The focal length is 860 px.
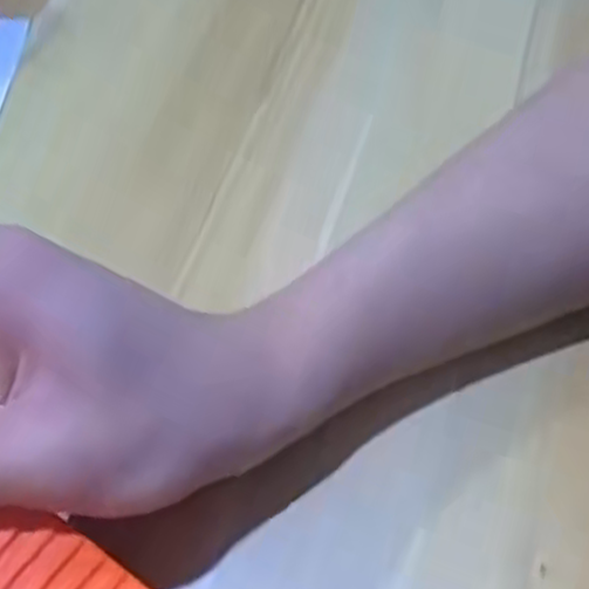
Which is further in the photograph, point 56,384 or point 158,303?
point 158,303

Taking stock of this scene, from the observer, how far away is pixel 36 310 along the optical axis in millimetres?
219

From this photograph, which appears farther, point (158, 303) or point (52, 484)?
point (158, 303)

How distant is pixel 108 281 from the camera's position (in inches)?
9.40

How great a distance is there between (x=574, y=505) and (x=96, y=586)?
155 millimetres

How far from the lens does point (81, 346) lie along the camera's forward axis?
0.22 meters

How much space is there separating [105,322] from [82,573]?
65 mm

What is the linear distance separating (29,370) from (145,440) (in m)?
0.03

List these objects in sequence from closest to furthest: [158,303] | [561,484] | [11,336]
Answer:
[11,336] < [158,303] < [561,484]

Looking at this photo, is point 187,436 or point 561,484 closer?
point 187,436

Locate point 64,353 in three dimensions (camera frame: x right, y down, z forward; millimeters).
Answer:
(-58, 15, 220)

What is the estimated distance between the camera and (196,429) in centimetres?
23.2

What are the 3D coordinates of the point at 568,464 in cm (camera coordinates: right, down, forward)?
(9.3, 5.8, 29.2)

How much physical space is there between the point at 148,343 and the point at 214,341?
0.074 ft

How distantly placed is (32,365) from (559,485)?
0.17m

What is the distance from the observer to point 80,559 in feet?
0.74

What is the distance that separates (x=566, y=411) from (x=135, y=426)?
0.523 feet

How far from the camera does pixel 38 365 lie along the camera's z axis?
21.8 centimetres

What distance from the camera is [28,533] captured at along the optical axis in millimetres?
225

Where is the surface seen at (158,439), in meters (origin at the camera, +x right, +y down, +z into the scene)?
(-0.036, 0.038, 0.226)

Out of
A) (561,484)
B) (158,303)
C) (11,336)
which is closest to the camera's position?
(11,336)

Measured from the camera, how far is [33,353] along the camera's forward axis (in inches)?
8.58

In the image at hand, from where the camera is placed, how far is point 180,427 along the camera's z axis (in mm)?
229
